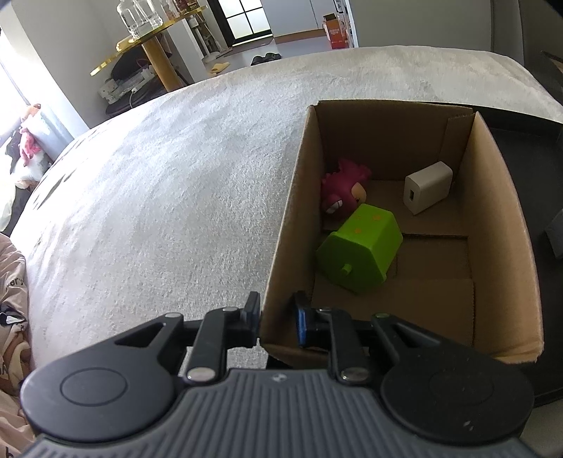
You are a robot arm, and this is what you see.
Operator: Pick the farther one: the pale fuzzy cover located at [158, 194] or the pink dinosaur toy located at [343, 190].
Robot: It would be the pale fuzzy cover.
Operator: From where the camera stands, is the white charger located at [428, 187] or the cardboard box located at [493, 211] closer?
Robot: The cardboard box is in front.
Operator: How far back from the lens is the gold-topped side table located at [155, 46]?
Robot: Roughly 74.5 centimeters.
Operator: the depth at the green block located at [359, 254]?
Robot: Its depth is about 16.6 centimeters.
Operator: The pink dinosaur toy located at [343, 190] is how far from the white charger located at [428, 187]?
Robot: It's about 7.3 centimeters.
